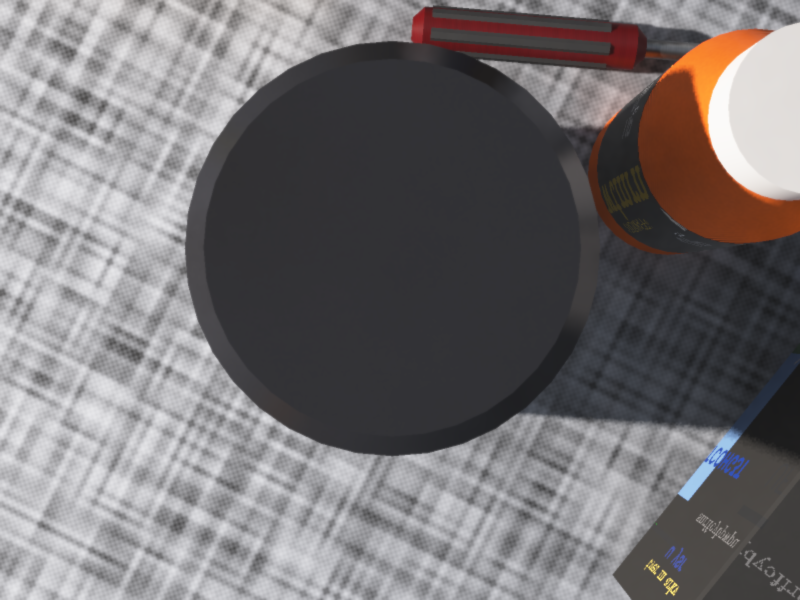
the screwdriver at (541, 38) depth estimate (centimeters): 30.4
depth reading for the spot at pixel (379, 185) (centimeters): 20.6
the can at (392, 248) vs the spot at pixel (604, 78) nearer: can at (392, 248)
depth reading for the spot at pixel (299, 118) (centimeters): 20.6
